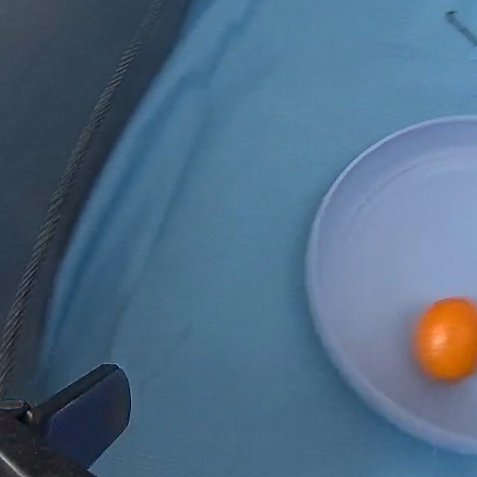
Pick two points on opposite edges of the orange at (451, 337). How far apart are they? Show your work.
Actual span ~ 3.9 cm
Opposite edges: (451, 298), (451, 380)
Apparent span = 380 - 298 = 82 px
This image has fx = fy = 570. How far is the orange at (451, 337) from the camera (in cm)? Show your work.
Distance from the camera = focal length * actual span / apparent span = 570 * 3.9 / 82 = 27.1 cm
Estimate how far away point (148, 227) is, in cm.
33.1
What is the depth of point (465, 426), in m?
0.25
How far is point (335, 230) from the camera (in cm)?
30.2
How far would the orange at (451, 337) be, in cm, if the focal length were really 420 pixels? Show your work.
Distance from the camera = focal length * actual span / apparent span = 420 * 3.9 / 82 = 20.0 cm
